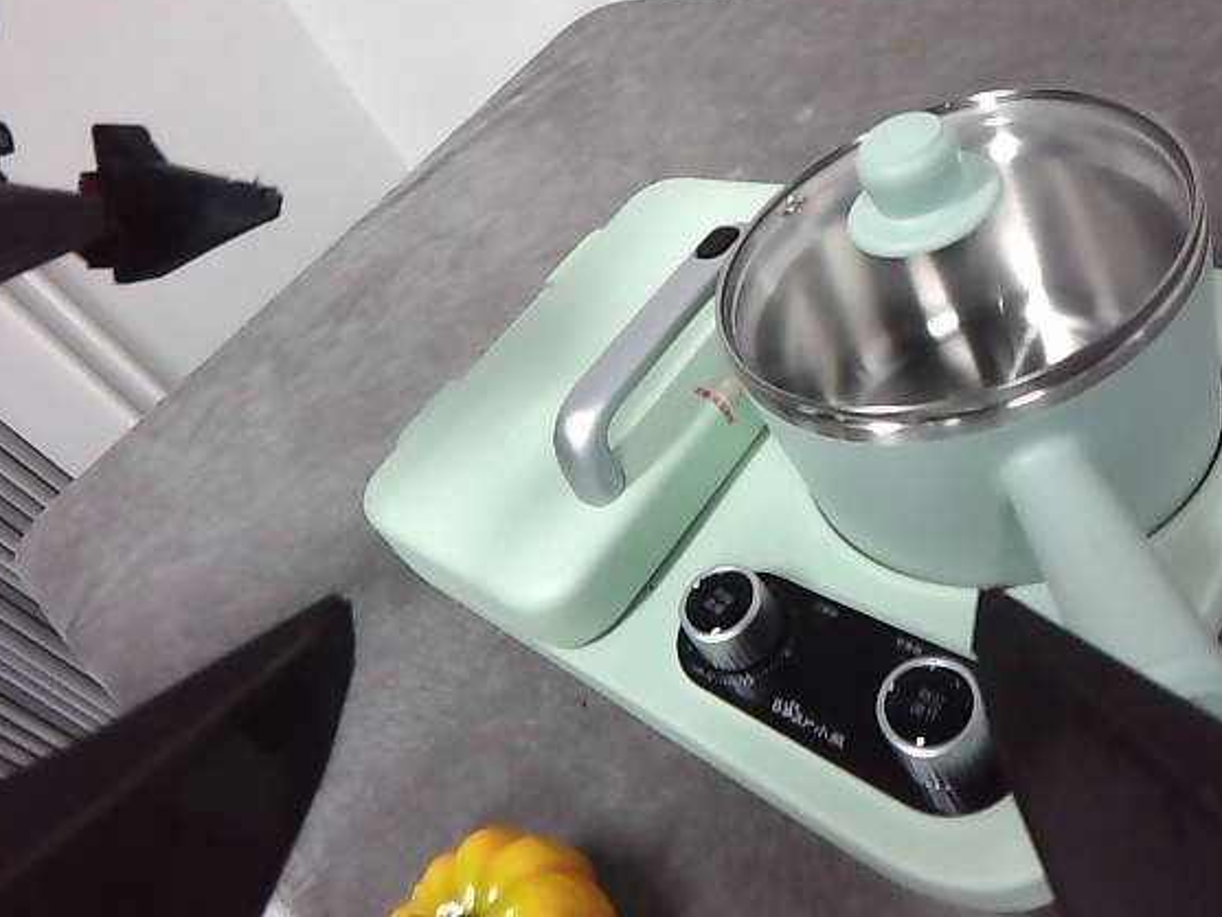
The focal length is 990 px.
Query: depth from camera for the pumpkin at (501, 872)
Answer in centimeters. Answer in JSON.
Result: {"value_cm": 34.4}
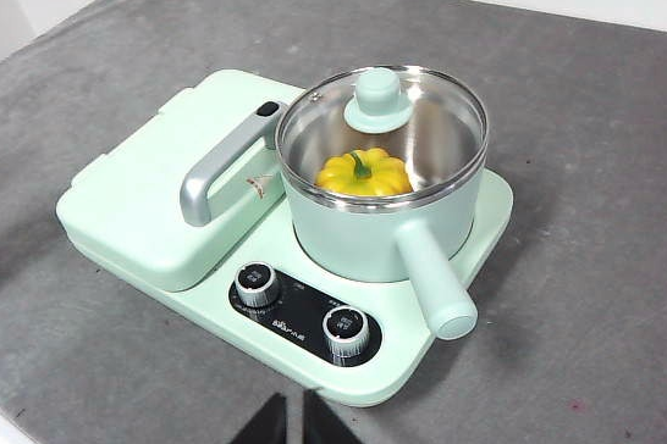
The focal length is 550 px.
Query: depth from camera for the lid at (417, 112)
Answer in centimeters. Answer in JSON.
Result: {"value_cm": 42.1}
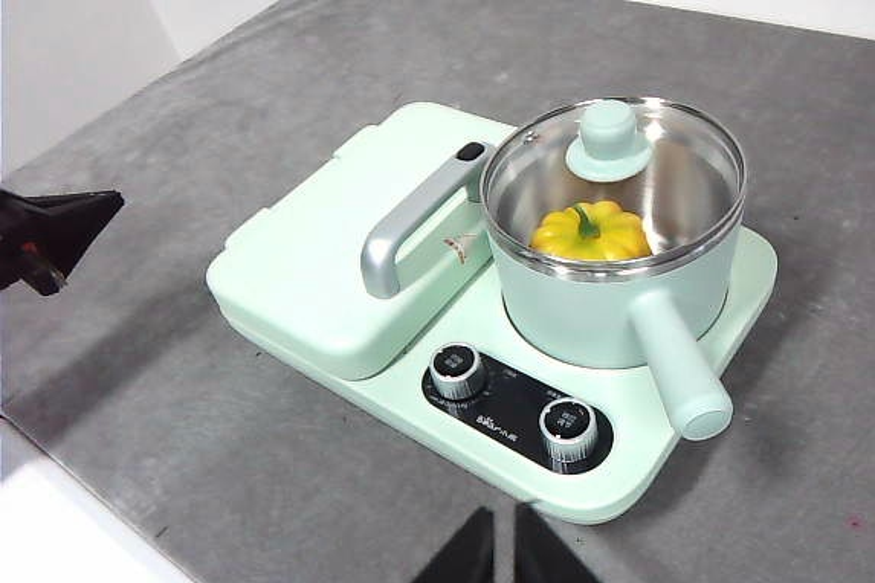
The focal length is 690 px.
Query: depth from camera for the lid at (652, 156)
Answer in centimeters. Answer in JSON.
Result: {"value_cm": 42.0}
